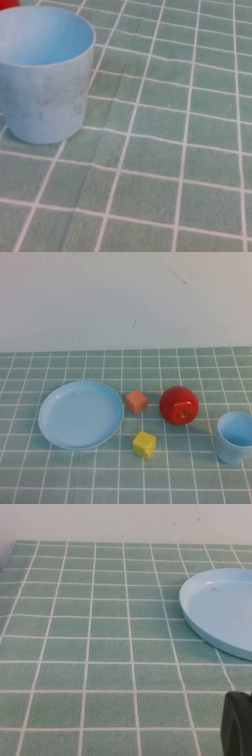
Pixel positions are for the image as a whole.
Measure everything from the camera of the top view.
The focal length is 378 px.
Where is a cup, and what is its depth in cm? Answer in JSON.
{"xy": [41, 71], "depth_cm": 24.1}
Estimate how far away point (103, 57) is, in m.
0.396
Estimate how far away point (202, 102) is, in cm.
36.7
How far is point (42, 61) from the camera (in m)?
0.307
